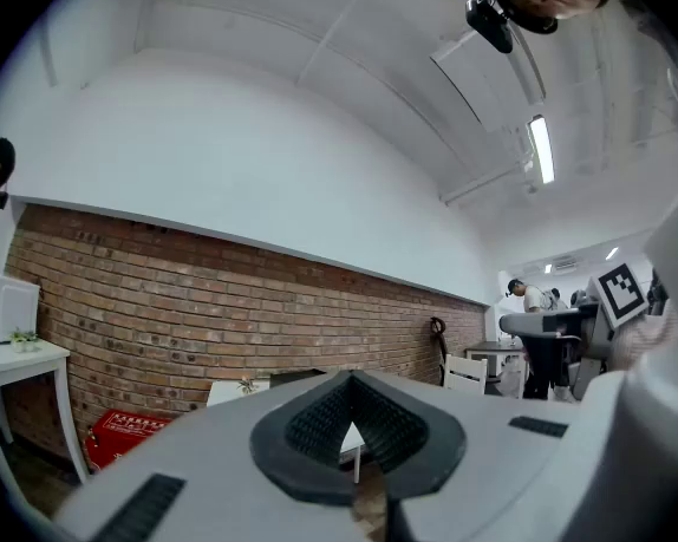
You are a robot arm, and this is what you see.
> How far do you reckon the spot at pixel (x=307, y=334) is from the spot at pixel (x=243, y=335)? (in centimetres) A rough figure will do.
34 cm
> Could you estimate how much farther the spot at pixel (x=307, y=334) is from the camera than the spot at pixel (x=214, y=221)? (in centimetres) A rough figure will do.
25 cm
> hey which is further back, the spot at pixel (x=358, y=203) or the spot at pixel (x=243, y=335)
The spot at pixel (x=358, y=203)
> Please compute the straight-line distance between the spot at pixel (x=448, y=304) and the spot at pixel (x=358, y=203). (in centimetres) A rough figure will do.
163 cm
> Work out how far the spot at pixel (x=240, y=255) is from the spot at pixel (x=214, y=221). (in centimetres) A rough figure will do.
23 cm
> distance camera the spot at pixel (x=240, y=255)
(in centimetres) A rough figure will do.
88 cm
